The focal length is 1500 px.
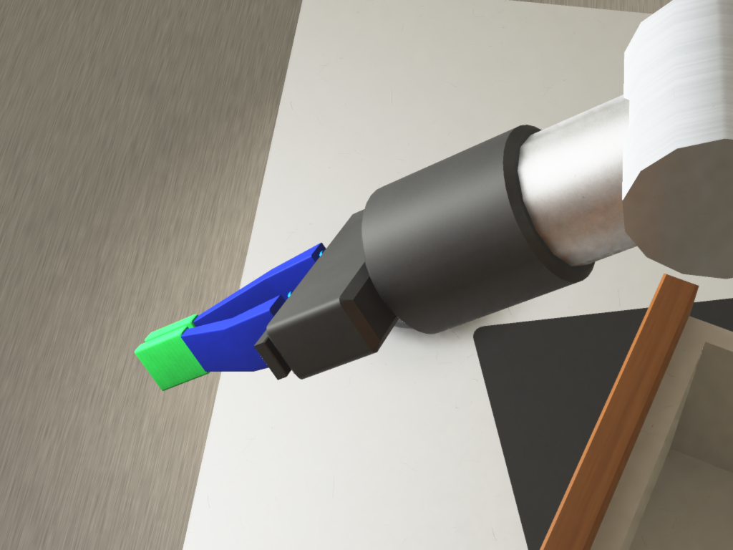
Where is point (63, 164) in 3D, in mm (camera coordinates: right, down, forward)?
(-457, -167, 2264)

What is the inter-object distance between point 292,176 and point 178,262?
3.303ft

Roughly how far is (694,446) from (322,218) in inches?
24.87

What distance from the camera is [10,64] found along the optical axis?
240.1 cm

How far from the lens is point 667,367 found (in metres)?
0.48

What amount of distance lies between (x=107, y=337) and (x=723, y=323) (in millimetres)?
1153

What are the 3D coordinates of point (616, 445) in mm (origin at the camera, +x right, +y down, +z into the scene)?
(74, 51, 447)

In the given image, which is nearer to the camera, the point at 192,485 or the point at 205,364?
the point at 205,364

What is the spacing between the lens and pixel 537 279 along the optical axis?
0.57m

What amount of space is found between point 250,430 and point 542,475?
198 mm

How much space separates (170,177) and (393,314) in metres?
1.69

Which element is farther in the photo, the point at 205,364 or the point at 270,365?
the point at 205,364

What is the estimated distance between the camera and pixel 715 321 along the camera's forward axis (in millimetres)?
1083

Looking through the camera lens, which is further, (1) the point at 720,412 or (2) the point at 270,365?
(2) the point at 270,365

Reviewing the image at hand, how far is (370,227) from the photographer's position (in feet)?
1.95

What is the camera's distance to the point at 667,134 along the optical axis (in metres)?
0.50

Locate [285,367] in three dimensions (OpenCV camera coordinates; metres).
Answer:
(-0.033, 0.038, 0.609)

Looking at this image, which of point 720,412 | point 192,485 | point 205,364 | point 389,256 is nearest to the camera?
point 720,412

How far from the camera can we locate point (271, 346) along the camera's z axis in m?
0.61

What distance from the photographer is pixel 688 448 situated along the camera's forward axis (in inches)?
21.08

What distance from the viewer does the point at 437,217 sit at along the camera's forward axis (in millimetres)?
572

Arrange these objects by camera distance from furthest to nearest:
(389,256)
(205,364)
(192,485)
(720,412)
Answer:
(192,485)
(205,364)
(389,256)
(720,412)

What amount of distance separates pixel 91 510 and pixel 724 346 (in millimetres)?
1493
